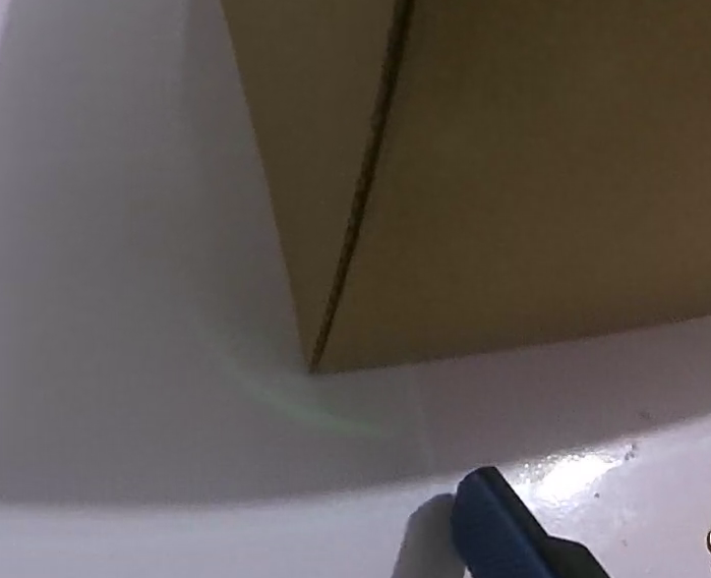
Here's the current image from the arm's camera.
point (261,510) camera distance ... 11.0 centimeters
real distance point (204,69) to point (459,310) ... 11.1 centimeters
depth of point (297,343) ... 13.1 centimeters
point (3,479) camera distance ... 10.1 centimeters
